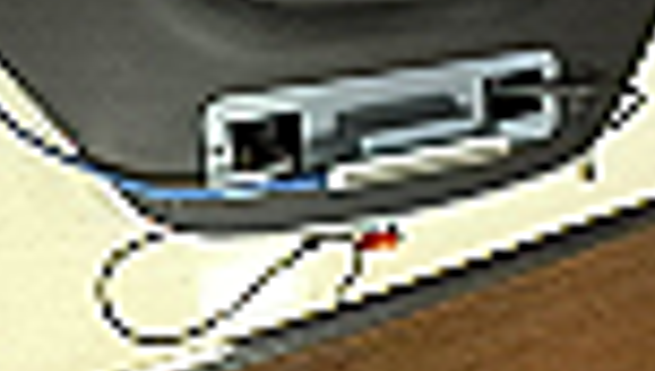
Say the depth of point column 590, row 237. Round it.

Roughly 41 inches

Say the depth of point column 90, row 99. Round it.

Roughly 15 inches

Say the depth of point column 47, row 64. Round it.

Roughly 14 inches

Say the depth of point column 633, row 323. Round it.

Roughly 44 inches

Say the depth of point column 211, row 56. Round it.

Roughly 15 inches

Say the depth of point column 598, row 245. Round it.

Roughly 41 inches

